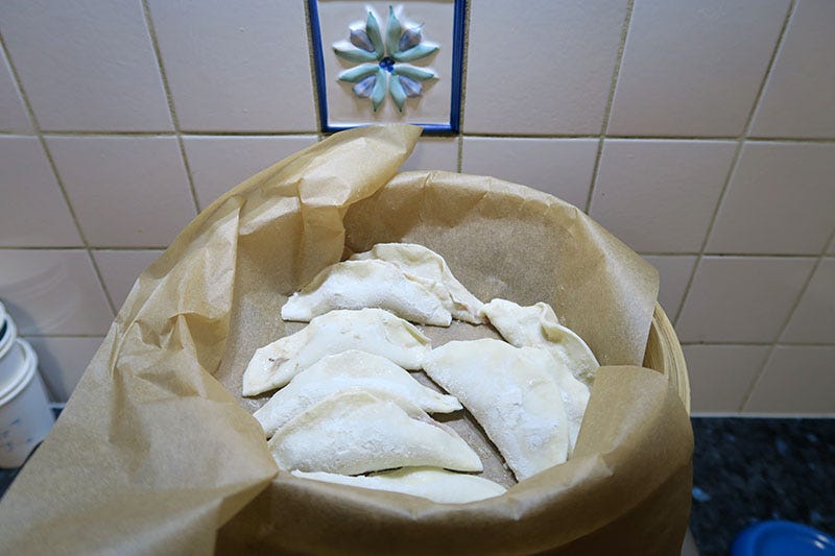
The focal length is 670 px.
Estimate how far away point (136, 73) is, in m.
0.42
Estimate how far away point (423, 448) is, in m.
0.33
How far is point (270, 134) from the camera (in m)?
0.44
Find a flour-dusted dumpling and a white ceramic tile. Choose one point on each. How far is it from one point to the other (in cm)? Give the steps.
Flour-dusted dumpling: at (420, 484), depth ≈ 32.0 cm
White ceramic tile: at (125, 188), depth ≈ 46.5 cm
Gap in the image plane ≈ 25.9 cm
Depth gap = 46.5 - 32.0 = 14.5 cm
Distance = √(gap in the image plane² + depth gap²) = √(25.9² + 14.5²) = 29.7 cm
